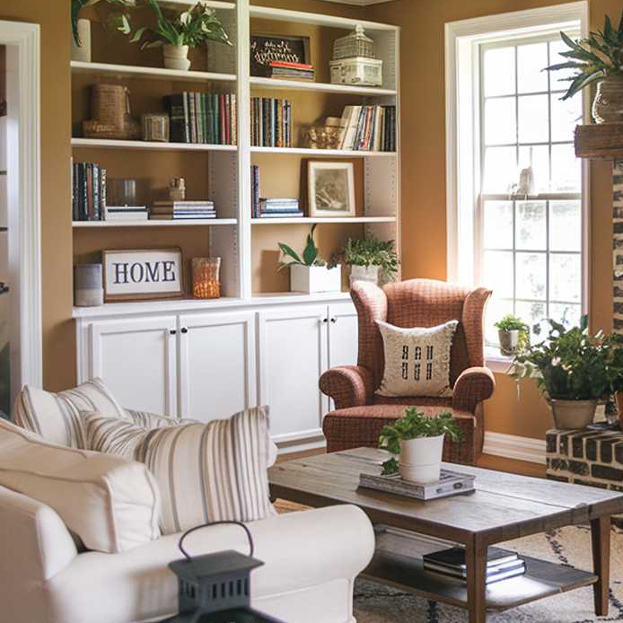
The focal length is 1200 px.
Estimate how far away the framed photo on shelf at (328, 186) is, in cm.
738.3
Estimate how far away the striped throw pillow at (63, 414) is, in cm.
331.2
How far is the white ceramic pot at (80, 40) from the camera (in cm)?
603.5
